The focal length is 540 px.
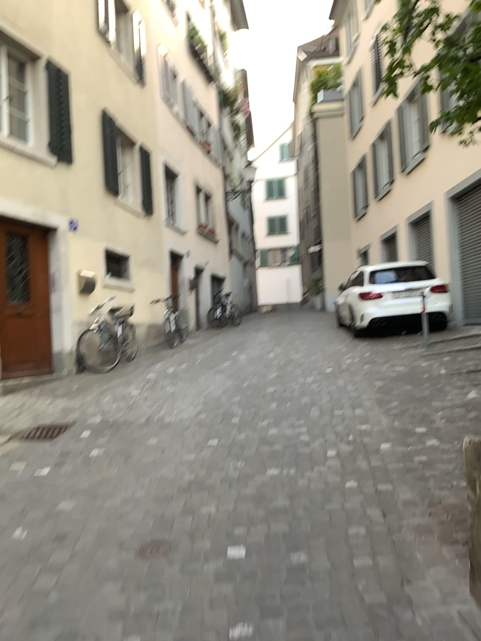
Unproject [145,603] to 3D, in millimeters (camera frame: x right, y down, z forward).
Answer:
(-400, 1185, 2227)

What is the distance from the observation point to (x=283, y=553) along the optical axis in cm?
252

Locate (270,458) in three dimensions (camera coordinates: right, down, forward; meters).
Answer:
(0.21, 0.99, 3.81)

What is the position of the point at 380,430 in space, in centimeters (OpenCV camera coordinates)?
(109, 87, 418)

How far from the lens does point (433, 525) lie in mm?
2639

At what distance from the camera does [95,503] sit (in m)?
3.28

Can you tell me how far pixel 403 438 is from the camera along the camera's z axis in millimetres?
3957

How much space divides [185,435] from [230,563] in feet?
6.76

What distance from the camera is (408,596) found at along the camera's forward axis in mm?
2119

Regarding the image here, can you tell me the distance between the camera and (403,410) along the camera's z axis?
4.63 m

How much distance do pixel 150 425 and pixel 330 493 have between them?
2.19 meters

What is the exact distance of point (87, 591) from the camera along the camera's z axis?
236cm

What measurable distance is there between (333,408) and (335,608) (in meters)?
2.92

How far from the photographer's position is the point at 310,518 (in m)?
2.84

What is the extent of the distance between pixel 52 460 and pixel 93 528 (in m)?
1.28

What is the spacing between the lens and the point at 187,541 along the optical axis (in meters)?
2.72
